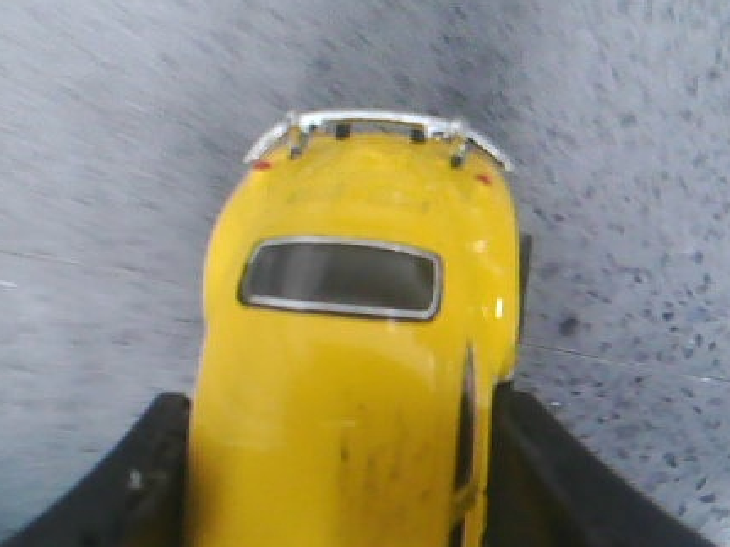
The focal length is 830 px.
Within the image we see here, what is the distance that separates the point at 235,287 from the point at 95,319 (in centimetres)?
13.3

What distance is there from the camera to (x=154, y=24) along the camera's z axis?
21.9 centimetres

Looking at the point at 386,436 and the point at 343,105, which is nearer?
the point at 386,436

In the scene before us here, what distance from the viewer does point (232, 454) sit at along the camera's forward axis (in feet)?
0.330

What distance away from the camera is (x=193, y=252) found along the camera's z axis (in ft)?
0.721

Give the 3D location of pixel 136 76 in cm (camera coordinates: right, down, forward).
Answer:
(-6.1, -5.3, 22.2)

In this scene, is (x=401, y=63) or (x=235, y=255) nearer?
(x=235, y=255)

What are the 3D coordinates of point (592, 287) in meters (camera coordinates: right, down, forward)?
(0.052, 0.003, 0.191)

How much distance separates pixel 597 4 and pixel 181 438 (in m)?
0.139

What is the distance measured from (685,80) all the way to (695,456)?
8.2 centimetres

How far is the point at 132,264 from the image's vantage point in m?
0.225

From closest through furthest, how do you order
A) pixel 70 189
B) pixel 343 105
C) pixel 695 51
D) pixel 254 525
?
1. pixel 254 525
2. pixel 695 51
3. pixel 343 105
4. pixel 70 189

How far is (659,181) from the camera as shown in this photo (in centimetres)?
18.6

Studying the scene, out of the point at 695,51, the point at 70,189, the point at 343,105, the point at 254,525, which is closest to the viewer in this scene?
the point at 254,525

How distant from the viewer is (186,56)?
0.217 metres

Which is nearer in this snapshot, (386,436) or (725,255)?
(386,436)

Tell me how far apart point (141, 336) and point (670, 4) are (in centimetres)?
15.4

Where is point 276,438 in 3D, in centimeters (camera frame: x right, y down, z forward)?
(-1.1, 2.0, 10.0)

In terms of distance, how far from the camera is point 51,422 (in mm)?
235

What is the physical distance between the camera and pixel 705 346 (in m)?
0.185

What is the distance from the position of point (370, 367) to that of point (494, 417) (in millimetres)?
22

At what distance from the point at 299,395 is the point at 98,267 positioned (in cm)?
14.4

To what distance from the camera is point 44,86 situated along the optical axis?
9.05 inches
